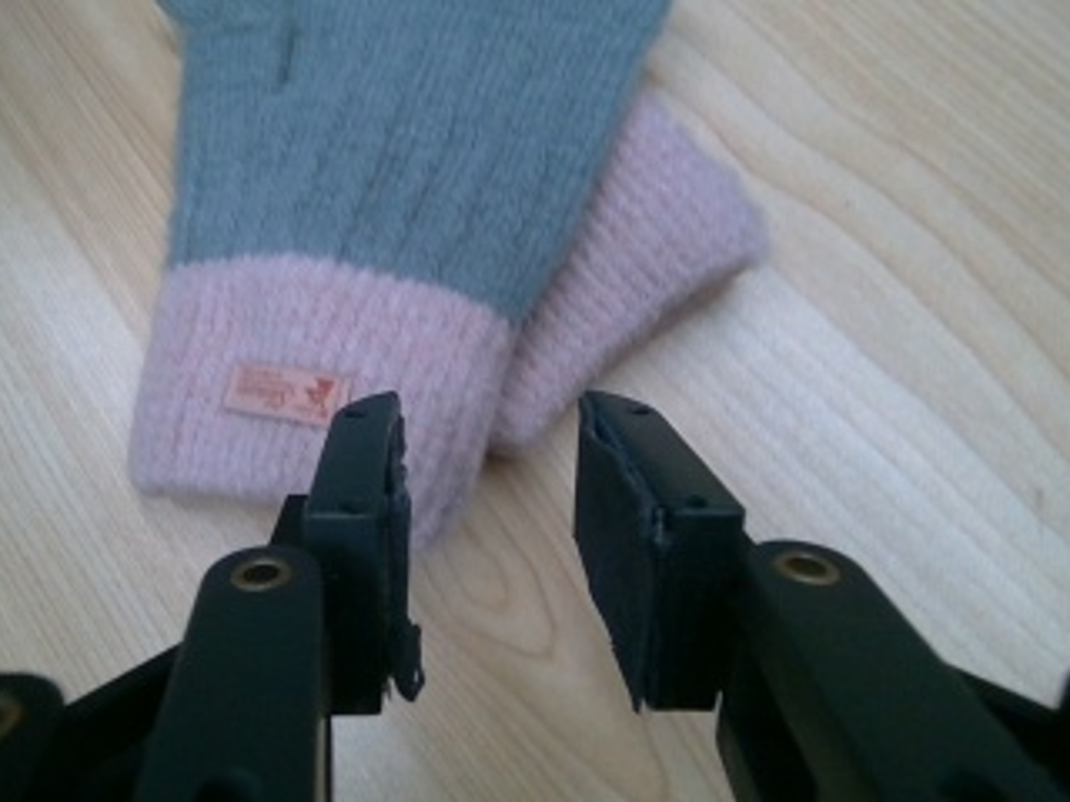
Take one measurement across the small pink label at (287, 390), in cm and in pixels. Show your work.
True span ~ 1.1 cm
Endpoints: (281, 420), (292, 368)
Span in the image = sqrt((292 - 281)**2 + (420 - 368)**2) = 53 px
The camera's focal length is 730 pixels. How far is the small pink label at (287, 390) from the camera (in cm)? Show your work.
Distance = focal length * true span / span in the image = 730 * 1.1 / 53 = 15.2 cm
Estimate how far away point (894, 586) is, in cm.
15.2
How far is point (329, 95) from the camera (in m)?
0.17
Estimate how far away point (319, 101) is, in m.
0.17
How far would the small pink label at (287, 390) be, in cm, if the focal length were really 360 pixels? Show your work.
Distance = focal length * true span / span in the image = 360 * 1.1 / 53 = 7.5 cm
